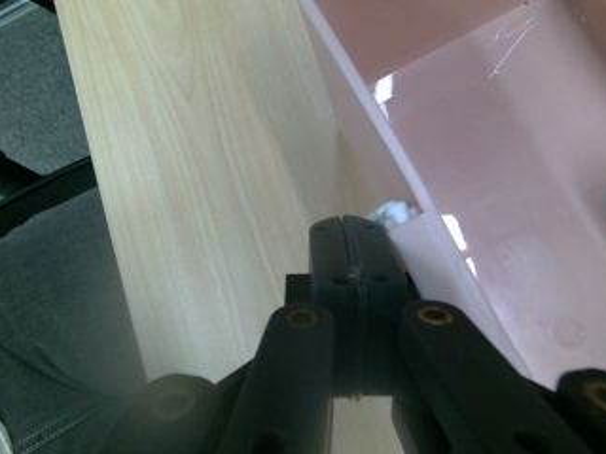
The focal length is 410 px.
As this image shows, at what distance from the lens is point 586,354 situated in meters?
0.19

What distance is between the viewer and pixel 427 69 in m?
0.22

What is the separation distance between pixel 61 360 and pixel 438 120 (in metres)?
0.32

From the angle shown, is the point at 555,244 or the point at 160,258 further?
the point at 160,258

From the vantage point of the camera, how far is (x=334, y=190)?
0.720ft

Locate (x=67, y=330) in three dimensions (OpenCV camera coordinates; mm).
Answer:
(-181, 79, 316)

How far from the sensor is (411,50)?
8.48 inches

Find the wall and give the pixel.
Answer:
(398, 152)

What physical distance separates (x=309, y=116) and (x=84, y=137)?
3.151 ft

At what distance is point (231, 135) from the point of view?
235mm

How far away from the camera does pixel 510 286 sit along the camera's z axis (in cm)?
19.6

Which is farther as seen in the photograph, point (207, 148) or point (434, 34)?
point (207, 148)

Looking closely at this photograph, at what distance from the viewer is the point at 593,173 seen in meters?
0.20

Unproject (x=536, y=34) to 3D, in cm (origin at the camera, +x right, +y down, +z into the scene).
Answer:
(12.0, -9.9, 20.9)

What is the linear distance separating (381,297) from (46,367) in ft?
1.08

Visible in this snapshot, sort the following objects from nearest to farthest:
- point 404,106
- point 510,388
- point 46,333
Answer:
point 510,388
point 404,106
point 46,333

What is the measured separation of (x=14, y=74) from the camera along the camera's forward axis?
1071mm

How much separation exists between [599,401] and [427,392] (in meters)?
0.02
